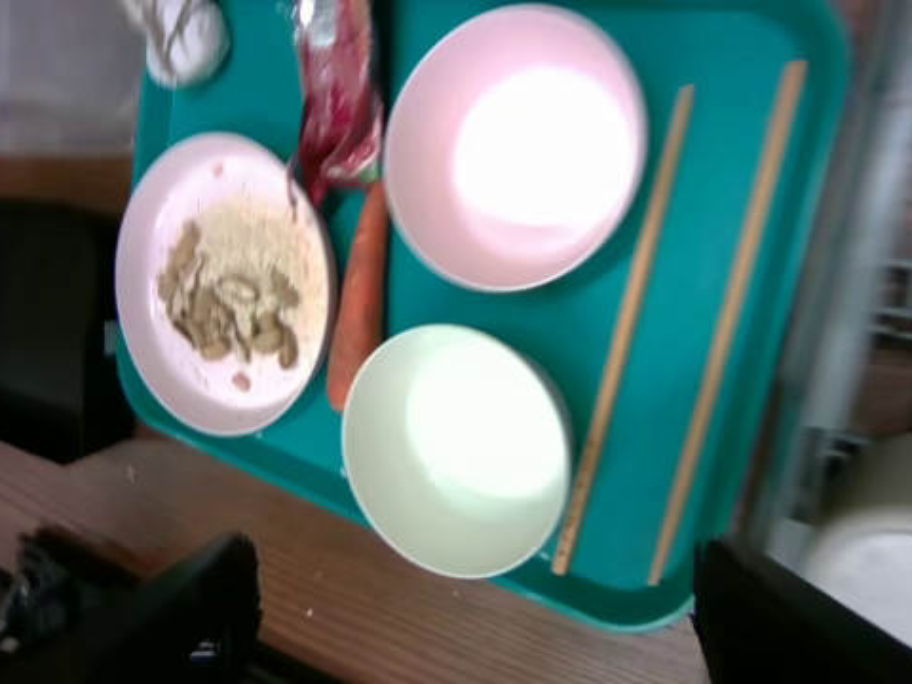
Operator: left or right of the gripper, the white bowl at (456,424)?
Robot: left
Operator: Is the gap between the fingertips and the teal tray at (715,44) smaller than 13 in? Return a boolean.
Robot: true
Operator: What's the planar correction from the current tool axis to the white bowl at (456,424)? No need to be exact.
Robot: left: 1 cm; down: 11 cm
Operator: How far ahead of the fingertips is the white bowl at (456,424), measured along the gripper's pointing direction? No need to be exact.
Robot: 21 cm
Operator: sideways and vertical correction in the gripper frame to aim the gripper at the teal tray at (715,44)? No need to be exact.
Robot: right: 10 cm; up: 8 cm
